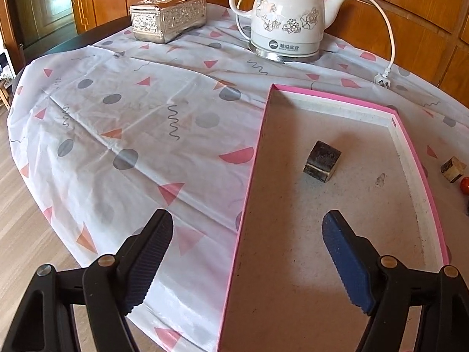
- The kettle is how far from the camera?
- 36.5 cm
- checking depth order, the single dark block or the tissue box nearer the camera?
- the single dark block
- Could you tell me the width of the single dark block?
- 2.5 cm
- Tell me how far into the scene the pink tray sits, measured from the camera.
- 17.9 cm
